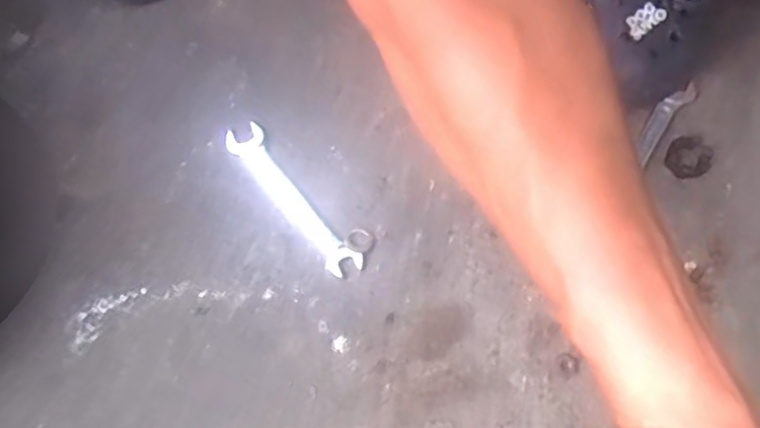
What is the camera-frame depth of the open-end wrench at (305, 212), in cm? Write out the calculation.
Edge pixels: (226, 132), (363, 266)
Real size parallel to the image plane: about 14.9 cm
Size in pixels = sqrt((363 - 226)^2 + (266 - 132)^2) = 192 px
Focal length: about 650 px
Distance from the camera = focal length * real size / size in pixels = 650 * 14.9 / 192 = 50.4 cm
